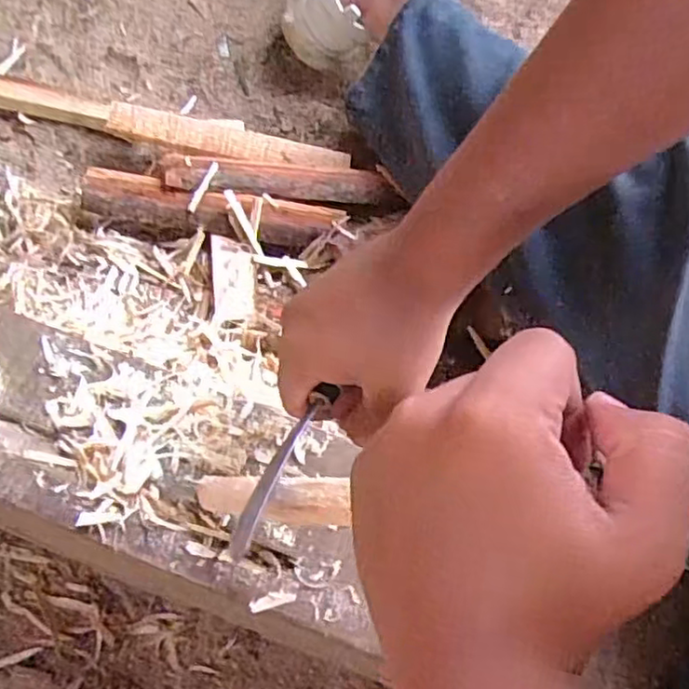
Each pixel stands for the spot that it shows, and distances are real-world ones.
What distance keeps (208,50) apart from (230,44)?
0.027 m

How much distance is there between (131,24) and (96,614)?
0.629 m

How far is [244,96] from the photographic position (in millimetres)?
743

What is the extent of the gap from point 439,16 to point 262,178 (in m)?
0.223

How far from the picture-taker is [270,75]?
74.6 cm

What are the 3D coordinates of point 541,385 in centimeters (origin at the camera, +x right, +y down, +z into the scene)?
(5.8, 1.2, 20.1)

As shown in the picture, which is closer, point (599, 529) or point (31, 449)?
point (599, 529)

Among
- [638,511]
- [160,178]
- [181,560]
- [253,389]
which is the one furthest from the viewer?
[160,178]

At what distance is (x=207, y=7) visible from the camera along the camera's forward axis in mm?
796

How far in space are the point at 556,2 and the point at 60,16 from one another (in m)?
0.585

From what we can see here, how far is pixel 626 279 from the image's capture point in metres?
0.451

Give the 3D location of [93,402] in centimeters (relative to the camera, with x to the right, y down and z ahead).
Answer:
(-16.2, 3.7, 43.6)

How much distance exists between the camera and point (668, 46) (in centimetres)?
28.0

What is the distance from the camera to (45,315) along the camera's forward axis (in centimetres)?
57.4

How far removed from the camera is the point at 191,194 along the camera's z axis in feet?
2.042

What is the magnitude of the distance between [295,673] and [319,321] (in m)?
0.286

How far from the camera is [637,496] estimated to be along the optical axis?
191 mm

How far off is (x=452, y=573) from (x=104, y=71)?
0.718m

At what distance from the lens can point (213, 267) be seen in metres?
0.622

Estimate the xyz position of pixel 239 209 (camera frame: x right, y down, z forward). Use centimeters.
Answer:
(-9.6, -12.3, 62.2)

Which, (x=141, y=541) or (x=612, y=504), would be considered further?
(x=141, y=541)

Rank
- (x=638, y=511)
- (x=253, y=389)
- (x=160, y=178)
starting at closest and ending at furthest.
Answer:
(x=638, y=511) → (x=253, y=389) → (x=160, y=178)

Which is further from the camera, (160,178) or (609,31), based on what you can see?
(160,178)
